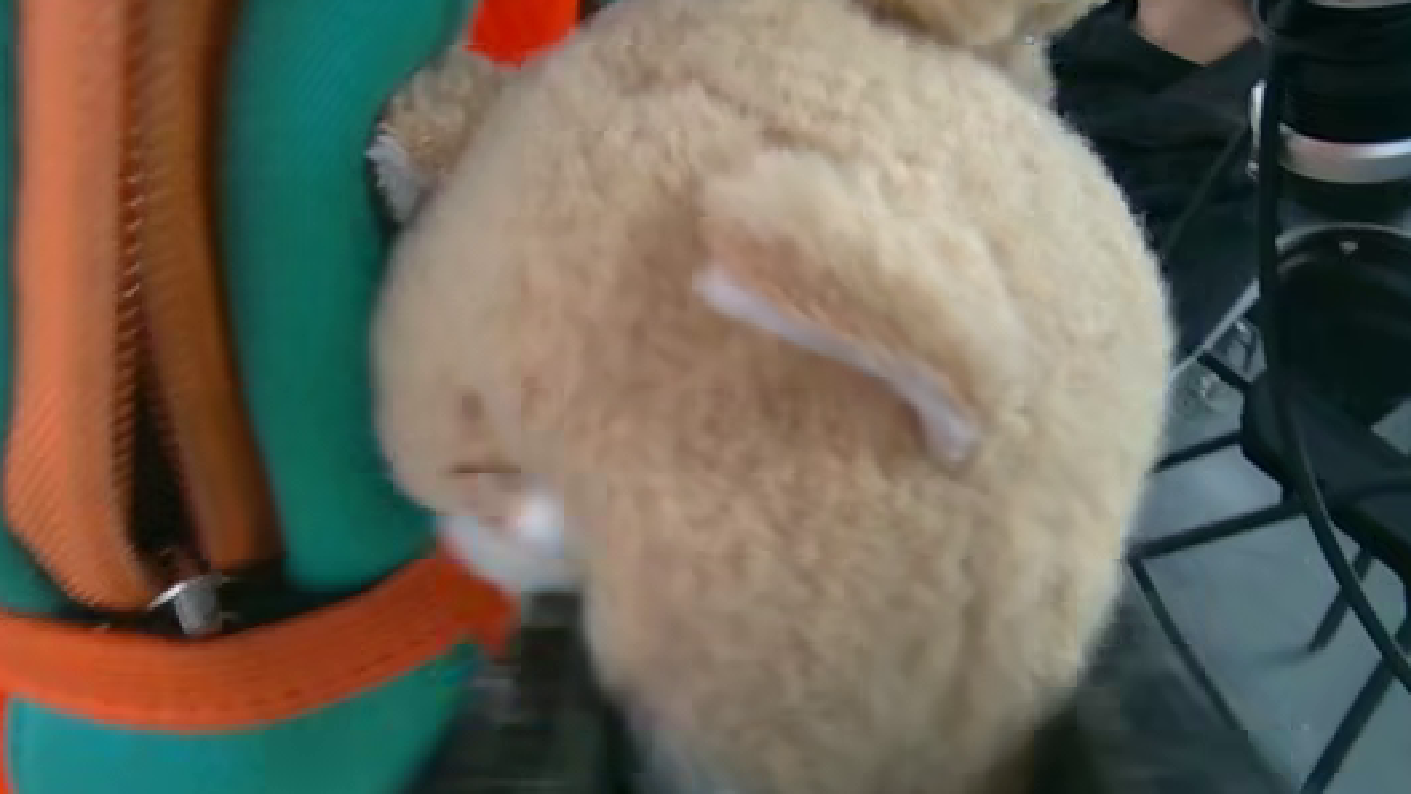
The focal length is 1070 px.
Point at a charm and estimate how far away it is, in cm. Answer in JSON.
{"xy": [773, 413], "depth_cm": 6.4}
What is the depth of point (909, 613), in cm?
6.2
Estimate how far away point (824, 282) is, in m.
0.062
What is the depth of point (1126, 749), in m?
0.061
